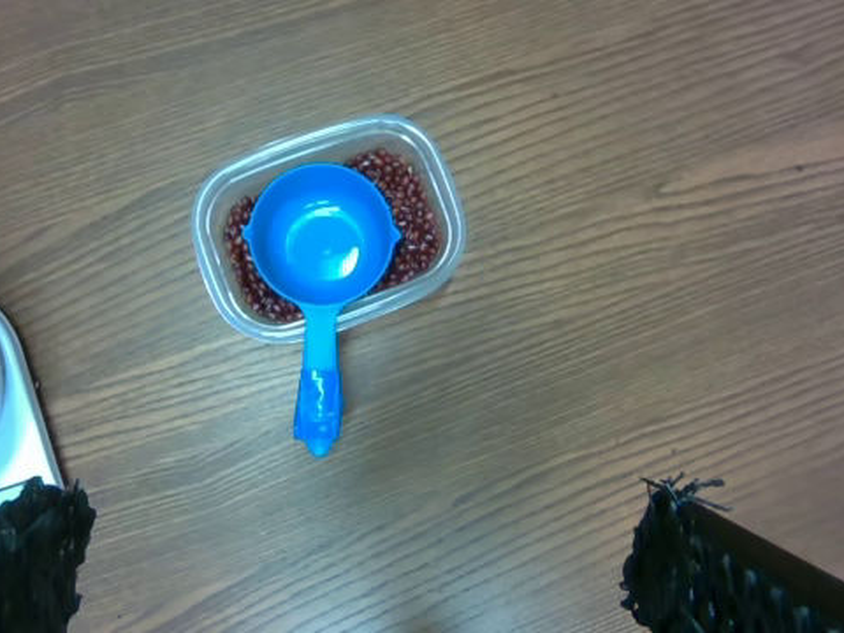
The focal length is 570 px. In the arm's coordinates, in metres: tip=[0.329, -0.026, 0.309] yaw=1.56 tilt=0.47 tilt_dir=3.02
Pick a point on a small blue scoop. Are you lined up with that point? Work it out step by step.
Small blue scoop: at (322, 234)
Going straight down, the gripper lands at: (344, 390)
Error right in the picture: about -0.015 m
Error up in the picture: about 0.099 m
Picture right, in the arm's axes = (cos(yaw), sin(yaw)) = (cos(1.56), sin(1.56)) = (0.011, 1.000)
Picture up, in the arm's axes = (-sin(yaw), cos(yaw)) = (-1.000, 0.011)
Move = error right * picture right + error up * picture up = -0.015 * (0.011, 1.000) + 0.099 * (-1.000, 0.011) = (-0.099, -0.014) m
Target = tip + move = (0.329, -0.026) + (-0.099, -0.014) = (0.230, -0.040) m
Length of the move = sqrt((-0.099)^2 + (-0.014)^2) = 0.100 m
Lined up (within 0.02 m)? 0.100 >= 0.02, so no
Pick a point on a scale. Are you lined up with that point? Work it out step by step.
Scale: at (13, 454)
Going straight down, the gripper lands at: (344, 390)
Error right in the picture: about -0.220 m
Error up in the picture: about -0.049 m
Picture right, in the arm's axes = (cos(yaw), sin(yaw)) = (cos(1.56), sin(1.56)) = (0.011, 1.000)
Picture up, in the arm's axes = (-sin(yaw), cos(yaw)) = (-1.000, 0.011)
Move = error right * picture right + error up * picture up = -0.220 * (0.011, 1.000) + (-0.049) * (-1.000, 0.011) = (0.047, -0.221) m
Target = tip + move = (0.329, -0.026) + (0.047, -0.221) = (0.376, -0.247) m
Length of the move = sqrt(0.047^2 + (-0.221)^2) = 0.226 m
Lined up (within 0.02 m)? 0.226 >= 0.02, so no
